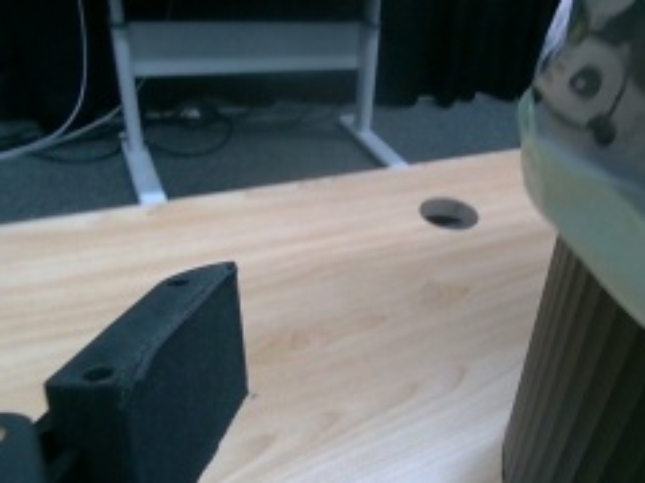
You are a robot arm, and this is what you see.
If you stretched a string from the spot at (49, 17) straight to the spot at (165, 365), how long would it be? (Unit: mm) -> Approx. 1938 mm
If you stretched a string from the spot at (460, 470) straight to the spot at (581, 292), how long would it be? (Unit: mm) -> Approx. 139 mm
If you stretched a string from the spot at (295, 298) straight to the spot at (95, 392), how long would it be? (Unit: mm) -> Approx. 316 mm
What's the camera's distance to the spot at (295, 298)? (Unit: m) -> Approx. 0.382 m
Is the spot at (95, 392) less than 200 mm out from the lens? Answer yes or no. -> Yes
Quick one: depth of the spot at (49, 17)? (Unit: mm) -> Approx. 1762 mm
